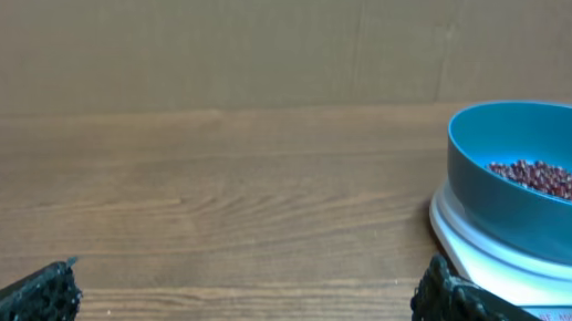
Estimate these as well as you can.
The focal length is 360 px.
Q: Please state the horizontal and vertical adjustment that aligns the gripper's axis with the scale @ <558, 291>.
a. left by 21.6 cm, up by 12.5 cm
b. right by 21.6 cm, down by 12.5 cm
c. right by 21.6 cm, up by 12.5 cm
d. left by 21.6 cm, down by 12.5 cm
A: b. right by 21.6 cm, down by 12.5 cm
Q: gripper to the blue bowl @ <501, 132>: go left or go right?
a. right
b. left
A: a. right
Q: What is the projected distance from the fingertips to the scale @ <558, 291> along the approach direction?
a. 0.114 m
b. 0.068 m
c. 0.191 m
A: a. 0.114 m
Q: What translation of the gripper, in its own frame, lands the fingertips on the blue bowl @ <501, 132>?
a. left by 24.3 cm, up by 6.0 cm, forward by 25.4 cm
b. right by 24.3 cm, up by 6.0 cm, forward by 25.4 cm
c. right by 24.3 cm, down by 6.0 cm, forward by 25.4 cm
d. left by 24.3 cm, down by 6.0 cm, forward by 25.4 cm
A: c. right by 24.3 cm, down by 6.0 cm, forward by 25.4 cm
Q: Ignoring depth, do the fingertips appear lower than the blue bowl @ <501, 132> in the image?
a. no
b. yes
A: b. yes
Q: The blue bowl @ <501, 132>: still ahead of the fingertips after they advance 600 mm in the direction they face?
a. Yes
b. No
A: b. No
